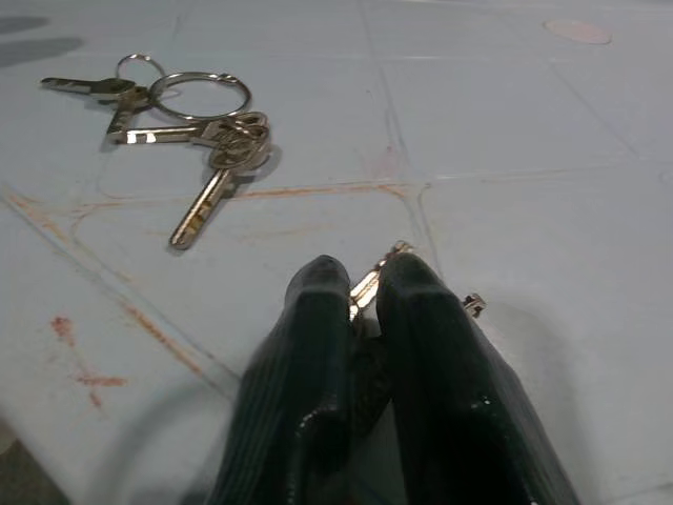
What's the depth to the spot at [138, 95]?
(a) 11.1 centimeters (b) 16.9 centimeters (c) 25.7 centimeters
b
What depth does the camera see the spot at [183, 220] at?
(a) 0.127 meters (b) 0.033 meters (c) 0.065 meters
a
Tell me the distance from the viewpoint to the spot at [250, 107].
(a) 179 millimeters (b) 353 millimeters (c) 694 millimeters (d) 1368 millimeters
a
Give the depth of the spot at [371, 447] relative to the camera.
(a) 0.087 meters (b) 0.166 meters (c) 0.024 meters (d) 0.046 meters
a
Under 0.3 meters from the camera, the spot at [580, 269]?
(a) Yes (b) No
a
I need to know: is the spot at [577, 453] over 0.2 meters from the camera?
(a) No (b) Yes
a
